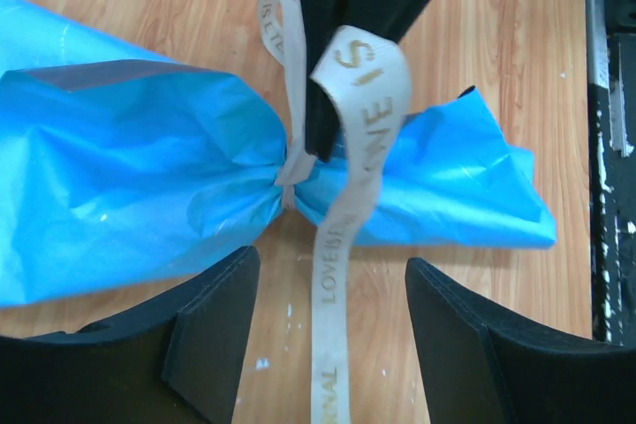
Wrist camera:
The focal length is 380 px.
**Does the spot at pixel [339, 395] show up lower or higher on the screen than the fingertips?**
lower

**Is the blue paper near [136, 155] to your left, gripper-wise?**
yes

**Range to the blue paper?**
22.5 centimetres

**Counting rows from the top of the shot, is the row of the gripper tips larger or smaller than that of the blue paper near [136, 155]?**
larger

